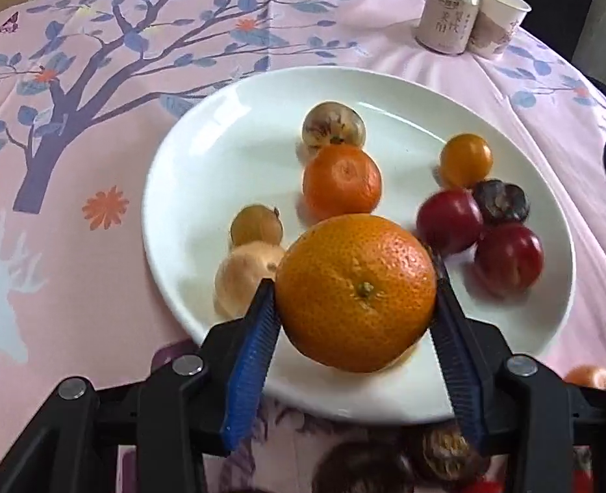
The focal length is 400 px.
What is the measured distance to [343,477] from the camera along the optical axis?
0.144m

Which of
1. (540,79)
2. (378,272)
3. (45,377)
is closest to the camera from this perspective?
(378,272)

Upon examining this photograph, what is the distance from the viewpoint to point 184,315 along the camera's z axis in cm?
16.2

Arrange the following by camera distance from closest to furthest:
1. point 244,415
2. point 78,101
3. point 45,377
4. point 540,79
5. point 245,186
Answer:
point 244,415
point 45,377
point 245,186
point 78,101
point 540,79

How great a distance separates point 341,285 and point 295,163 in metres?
0.175

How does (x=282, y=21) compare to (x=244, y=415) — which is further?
(x=282, y=21)

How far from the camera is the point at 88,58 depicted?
32.9 cm

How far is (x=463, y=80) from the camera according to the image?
1.256ft

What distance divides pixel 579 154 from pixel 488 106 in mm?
107

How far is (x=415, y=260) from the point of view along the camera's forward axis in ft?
0.354

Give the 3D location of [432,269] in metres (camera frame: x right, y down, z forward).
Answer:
(0.038, 0.007, 0.113)

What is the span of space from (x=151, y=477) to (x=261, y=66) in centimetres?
36.4

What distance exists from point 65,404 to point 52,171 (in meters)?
0.231

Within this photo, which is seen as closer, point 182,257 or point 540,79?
point 182,257

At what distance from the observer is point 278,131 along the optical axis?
274 millimetres

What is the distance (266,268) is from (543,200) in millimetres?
193

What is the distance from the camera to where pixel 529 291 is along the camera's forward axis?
8.21 inches

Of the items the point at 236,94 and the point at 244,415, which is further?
the point at 236,94

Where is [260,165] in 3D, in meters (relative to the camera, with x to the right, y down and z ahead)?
(-0.028, -0.052, 0.257)

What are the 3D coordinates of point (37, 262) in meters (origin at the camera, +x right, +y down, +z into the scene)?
(-0.158, 0.015, 0.201)

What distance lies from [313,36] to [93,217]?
1.020 ft

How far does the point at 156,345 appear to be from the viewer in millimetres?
187

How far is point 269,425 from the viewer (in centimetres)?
17.3
